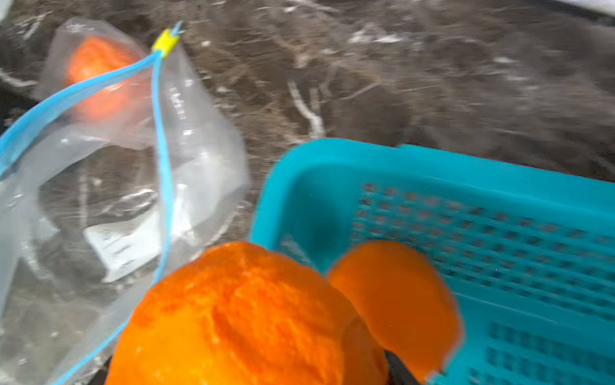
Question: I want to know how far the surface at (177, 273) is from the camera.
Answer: 80 millimeters from the camera.

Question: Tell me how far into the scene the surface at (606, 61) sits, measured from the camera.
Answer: It's about 330 millimeters away.

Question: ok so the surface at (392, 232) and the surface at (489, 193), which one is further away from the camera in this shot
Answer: The surface at (392, 232) is farther.

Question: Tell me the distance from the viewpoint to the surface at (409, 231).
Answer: 227 millimeters, roughly.

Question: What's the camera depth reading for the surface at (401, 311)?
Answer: Depth: 196 millimeters.

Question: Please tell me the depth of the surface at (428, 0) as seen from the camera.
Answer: I'd say 357 millimeters.

